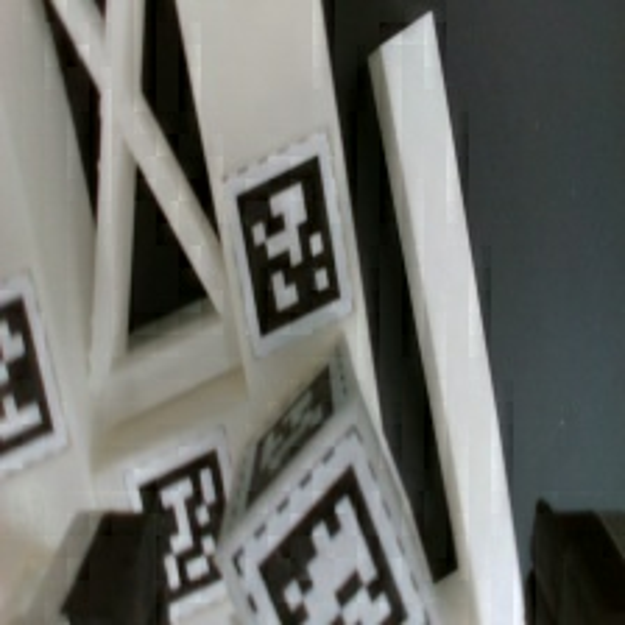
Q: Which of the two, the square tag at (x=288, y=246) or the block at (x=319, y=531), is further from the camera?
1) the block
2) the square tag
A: 2) the square tag
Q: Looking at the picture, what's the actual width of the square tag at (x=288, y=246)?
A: 2.5 centimeters.
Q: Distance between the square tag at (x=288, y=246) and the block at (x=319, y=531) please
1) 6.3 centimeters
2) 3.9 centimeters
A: 2) 3.9 centimeters
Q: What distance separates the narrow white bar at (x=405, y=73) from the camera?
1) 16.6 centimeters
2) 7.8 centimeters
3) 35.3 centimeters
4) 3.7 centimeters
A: 1) 16.6 centimeters
